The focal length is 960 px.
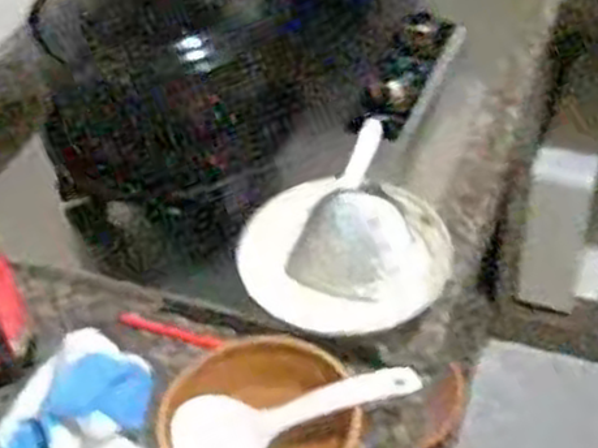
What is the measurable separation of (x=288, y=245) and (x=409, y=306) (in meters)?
0.118

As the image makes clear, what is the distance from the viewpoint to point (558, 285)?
5.790ft

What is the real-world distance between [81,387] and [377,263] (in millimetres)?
265

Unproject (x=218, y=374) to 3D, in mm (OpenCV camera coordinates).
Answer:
(-62, 118, 762)

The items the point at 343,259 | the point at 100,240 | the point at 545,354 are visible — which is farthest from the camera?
the point at 545,354

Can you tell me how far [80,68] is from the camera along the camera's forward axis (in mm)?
925

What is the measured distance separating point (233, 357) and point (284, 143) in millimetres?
293

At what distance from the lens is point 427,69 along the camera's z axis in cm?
104.0

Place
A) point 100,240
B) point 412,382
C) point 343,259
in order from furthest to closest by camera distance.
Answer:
point 100,240 → point 343,259 → point 412,382

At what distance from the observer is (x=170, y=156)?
965 millimetres

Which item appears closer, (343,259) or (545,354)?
(343,259)

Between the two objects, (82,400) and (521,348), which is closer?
(82,400)

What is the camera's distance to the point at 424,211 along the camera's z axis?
86.4 centimetres

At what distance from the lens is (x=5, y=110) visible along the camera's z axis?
3.300ft

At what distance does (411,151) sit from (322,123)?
0.322 feet

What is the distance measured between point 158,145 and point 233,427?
0.339m

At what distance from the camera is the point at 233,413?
73.8cm

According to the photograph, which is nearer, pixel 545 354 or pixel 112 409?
pixel 112 409

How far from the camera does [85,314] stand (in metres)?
0.863

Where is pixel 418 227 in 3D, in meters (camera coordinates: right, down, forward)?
(0.108, 0.003, 0.862)

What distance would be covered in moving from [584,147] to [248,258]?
39.80 inches

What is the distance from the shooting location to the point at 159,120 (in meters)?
0.958

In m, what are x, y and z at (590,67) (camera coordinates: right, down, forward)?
(0.496, -0.267, 1.598)
